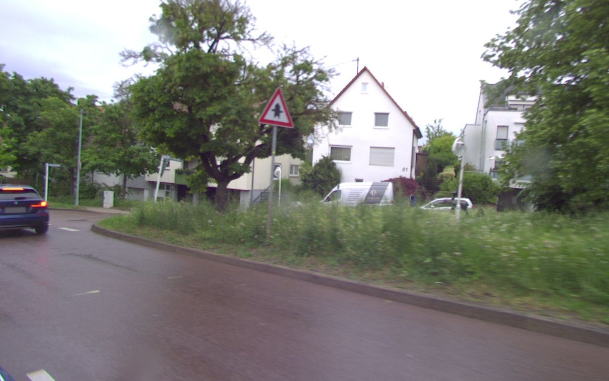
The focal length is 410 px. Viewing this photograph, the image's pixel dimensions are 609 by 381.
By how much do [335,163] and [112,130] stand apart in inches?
663

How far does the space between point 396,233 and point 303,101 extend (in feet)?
17.0

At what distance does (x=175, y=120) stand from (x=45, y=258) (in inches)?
163

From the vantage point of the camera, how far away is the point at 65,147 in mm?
35707

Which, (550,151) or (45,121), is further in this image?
(45,121)

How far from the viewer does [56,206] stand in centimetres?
1164

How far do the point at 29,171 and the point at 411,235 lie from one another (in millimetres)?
48842

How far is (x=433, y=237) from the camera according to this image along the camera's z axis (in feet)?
21.4

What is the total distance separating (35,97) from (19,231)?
3614cm

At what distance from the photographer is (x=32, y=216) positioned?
11.1 m

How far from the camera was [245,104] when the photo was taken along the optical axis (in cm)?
945

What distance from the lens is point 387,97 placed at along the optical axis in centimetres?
3252

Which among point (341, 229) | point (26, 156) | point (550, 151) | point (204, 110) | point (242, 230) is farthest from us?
point (26, 156)

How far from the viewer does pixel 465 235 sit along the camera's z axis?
235 inches

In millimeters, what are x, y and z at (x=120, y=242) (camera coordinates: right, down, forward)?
(-4550, 1251, 10615)

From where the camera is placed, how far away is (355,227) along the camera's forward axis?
294 inches

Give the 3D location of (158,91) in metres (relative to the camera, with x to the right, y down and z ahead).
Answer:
(-3.73, -2.48, 10.78)

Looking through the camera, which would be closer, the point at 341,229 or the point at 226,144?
the point at 341,229

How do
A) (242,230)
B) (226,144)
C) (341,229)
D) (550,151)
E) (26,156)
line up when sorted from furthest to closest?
1. (26,156)
2. (550,151)
3. (226,144)
4. (242,230)
5. (341,229)

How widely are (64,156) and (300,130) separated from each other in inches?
1158

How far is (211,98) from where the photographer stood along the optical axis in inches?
412

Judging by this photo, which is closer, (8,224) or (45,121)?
(8,224)

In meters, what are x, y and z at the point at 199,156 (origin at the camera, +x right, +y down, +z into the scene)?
(-3.11, -0.98, 12.57)
